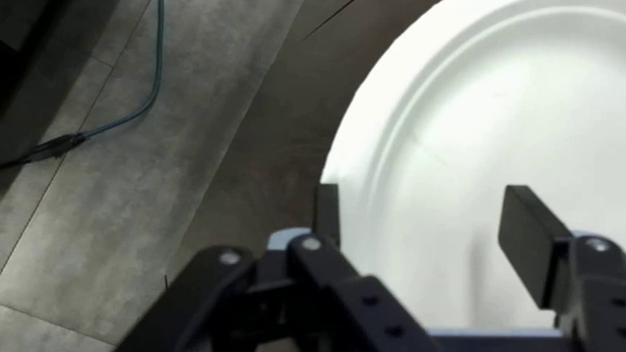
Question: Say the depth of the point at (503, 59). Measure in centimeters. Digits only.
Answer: 19.5

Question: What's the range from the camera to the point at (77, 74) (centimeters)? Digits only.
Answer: 92.0

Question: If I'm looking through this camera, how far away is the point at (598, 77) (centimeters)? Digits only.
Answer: 20.8

